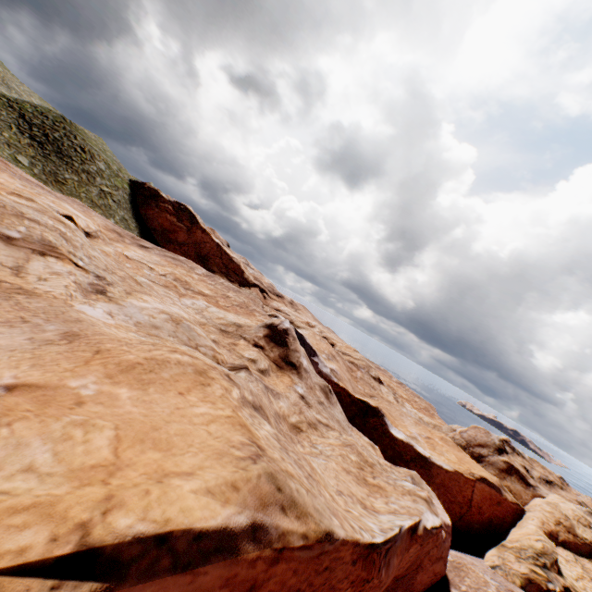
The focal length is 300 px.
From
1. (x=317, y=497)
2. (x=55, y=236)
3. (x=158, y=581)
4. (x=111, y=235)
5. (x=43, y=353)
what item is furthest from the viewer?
(x=111, y=235)

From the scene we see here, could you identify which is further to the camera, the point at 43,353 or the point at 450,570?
the point at 450,570

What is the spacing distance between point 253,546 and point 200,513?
1.22 m

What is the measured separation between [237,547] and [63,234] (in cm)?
1610

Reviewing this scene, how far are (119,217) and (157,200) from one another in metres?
9.23

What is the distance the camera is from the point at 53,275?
11992 mm

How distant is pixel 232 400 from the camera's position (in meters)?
9.27

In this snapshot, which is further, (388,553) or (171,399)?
(388,553)

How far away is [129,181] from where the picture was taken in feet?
153

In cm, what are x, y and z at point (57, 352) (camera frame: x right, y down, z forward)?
(-613, 146, 762)

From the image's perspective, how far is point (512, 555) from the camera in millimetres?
21609

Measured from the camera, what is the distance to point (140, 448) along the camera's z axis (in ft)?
19.1

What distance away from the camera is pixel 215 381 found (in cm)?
955

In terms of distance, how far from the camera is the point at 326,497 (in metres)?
7.73

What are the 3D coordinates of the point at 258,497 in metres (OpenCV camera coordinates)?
(-0.72, 3.87, 5.70)

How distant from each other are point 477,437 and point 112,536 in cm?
5256

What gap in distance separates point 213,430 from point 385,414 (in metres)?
24.4

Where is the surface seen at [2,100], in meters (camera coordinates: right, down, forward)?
(-36.56, -24.35, 36.84)

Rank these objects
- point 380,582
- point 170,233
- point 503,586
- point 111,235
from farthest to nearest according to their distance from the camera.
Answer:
point 170,233, point 111,235, point 503,586, point 380,582

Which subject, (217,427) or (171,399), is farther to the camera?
(171,399)

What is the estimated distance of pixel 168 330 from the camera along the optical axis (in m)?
14.0

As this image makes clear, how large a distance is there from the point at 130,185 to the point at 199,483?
172ft

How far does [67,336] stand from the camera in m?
8.68
